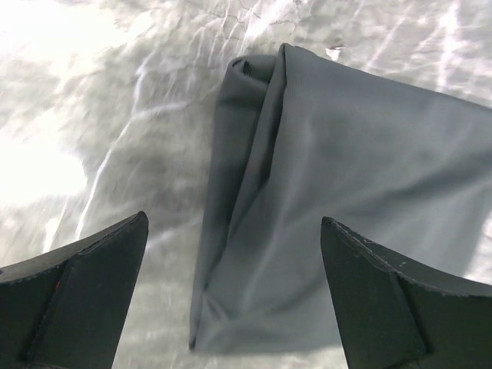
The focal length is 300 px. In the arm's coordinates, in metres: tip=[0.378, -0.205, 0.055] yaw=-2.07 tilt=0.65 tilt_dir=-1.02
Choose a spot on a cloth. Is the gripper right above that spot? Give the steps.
Cloth: at (320, 137)
Going straight down, the gripper lands at: (212, 194)
Offset right in the image ≈ 0.066 m
Offset up in the image ≈ 0.033 m
Image right, in the arm's axes = (cos(yaw), sin(yaw)) = (cos(-2.07), sin(-2.07)) = (-0.479, -0.878)
Image up, in the arm's axes = (-sin(yaw), cos(yaw)) = (0.878, -0.479)
Move = offset right × image right + offset up × image up = 0.066 × (-0.479, -0.878) + 0.033 × (0.878, -0.479) = (-0.003, -0.074) m
Target = tip + move = (0.378, -0.205) + (-0.003, -0.074) = (0.375, -0.279) m
Distance to move = √((-0.003)² + (-0.074)²) = 0.074 m
Lined up (within 0.02 m)? 0.074 ≥ 0.02, so no
